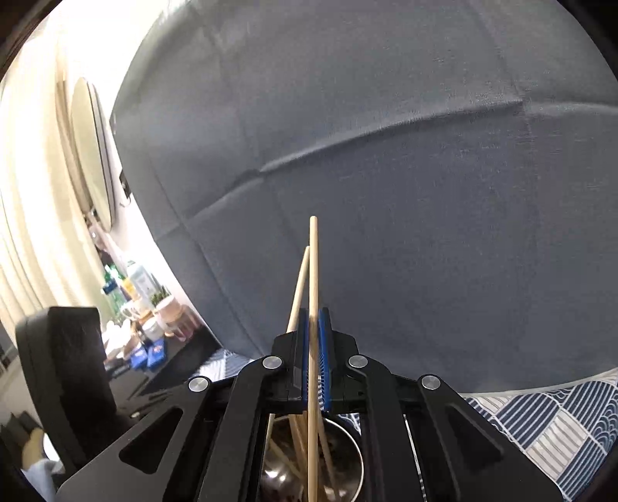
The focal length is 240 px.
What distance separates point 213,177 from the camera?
0.768ft

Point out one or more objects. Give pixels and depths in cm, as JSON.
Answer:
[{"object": "steel holder", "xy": [349, 455], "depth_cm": 11.8}, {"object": "cluttered dark shelf", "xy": [187, 358], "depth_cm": 47.6}, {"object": "wooden chopstick", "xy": [313, 262], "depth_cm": 13.9}]

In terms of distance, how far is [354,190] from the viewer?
167mm

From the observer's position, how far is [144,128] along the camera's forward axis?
263mm

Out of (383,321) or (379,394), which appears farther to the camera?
(383,321)

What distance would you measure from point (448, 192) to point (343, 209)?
0.081 meters

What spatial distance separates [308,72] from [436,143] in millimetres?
101

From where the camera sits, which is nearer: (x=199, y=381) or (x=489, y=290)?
(x=199, y=381)

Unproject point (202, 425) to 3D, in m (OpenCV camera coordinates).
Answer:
(-0.032, 0.051, 0.053)

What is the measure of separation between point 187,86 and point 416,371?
0.421 meters

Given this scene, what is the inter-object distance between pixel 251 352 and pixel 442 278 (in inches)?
15.63

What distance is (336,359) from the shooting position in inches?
3.32

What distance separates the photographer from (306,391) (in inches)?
2.75

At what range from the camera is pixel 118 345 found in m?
0.475

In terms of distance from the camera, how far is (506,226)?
0.118 m

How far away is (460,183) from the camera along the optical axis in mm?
124

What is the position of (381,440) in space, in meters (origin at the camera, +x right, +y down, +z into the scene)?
(0.018, 0.046, 0.044)

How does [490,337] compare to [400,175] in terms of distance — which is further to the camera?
[490,337]
